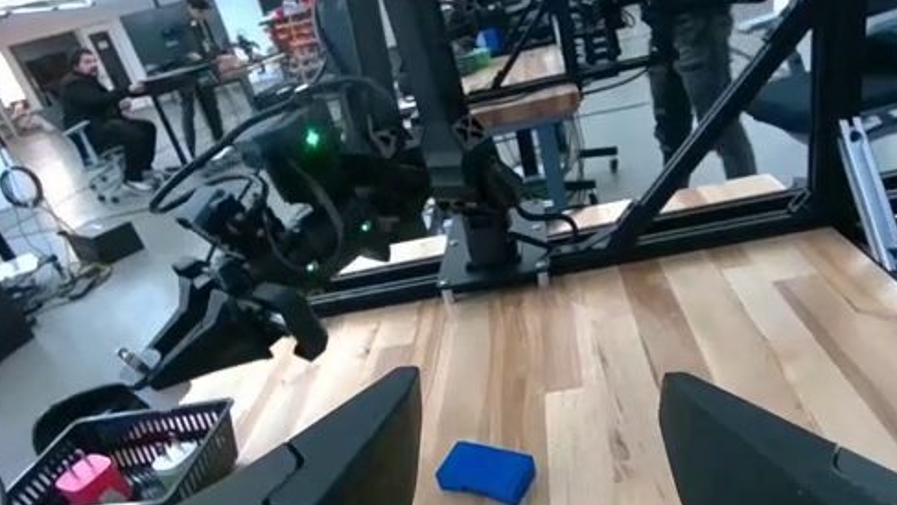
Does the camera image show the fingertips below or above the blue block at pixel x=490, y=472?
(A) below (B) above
(B) above
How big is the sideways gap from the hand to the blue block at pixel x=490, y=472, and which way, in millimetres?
12 millimetres left
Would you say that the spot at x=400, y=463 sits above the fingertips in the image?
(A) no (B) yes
(A) no
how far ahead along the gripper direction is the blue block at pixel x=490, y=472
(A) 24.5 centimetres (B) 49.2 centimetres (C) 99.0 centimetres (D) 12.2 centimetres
(A) 24.5 centimetres
